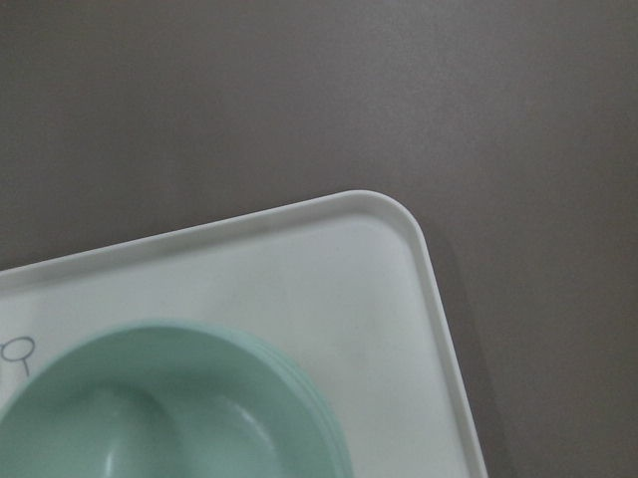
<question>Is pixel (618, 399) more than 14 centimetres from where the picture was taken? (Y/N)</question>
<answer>Y.</answer>
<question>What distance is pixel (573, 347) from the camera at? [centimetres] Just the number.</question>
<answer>23.3</answer>
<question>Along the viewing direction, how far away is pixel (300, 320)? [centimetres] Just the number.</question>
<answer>24.3</answer>
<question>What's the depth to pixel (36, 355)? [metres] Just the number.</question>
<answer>0.249</answer>
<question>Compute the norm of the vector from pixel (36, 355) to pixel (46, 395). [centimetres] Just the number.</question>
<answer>7.7</answer>
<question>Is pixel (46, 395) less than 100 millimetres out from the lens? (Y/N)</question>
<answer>N.</answer>
